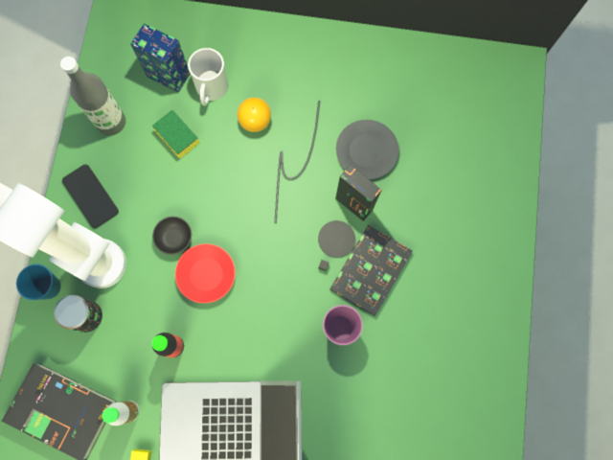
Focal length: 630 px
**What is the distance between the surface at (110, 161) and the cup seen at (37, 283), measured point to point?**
1.1 feet

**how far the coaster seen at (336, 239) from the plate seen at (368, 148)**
0.8 feet

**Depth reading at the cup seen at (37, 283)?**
4.9 feet

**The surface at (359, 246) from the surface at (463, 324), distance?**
1.0 feet

